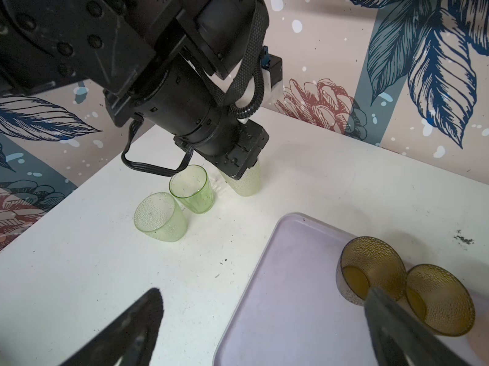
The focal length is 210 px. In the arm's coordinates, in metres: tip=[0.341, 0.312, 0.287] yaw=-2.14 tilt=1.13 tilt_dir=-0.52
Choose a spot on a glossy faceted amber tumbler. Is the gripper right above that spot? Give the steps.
Glossy faceted amber tumbler: pixel (439, 301)
Going straight down, the gripper lands at: (282, 333)
Error right in the picture ≈ 0.219 m
Error up in the picture ≈ 0.029 m
Picture right, in the arm's axes = (cos(yaw), sin(yaw)) = (cos(-2.14), sin(-2.14)) = (-0.539, -0.842)
Picture up, in the arm's axes = (-sin(yaw), cos(yaw)) = (0.842, -0.539)
Move = error right × picture right + error up × picture up = 0.219 × (-0.539, -0.842) + 0.029 × (0.842, -0.539) = (-0.094, -0.200) m
Target = tip + move = (0.341, 0.312) + (-0.094, -0.200) = (0.247, 0.112) m
Length of the move = √((-0.094)² + (-0.200)²) = 0.221 m
Lined up (within 0.02 m)? 0.221 ≥ 0.02, so no
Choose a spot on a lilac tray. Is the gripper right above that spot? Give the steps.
Lilac tray: pixel (295, 323)
Going straight down, the gripper lands at: (282, 333)
Error right in the picture ≈ 0.019 m
Error up in the picture ≈ 0.012 m
Picture right, in the arm's axes = (cos(yaw), sin(yaw)) = (cos(-2.14), sin(-2.14)) = (-0.539, -0.842)
Picture up, in the arm's axes = (-sin(yaw), cos(yaw)) = (0.842, -0.539)
Move = error right × picture right + error up × picture up = 0.019 × (-0.539, -0.842) + 0.012 × (0.842, -0.539) = (0.000, -0.022) m
Target = tip + move = (0.341, 0.312) + (0.000, -0.022) = (0.341, 0.290) m
Length of the move = √(0.000² + (-0.022)²) = 0.022 m
Lined up (within 0.02 m)? 0.022 ≥ 0.02, so no
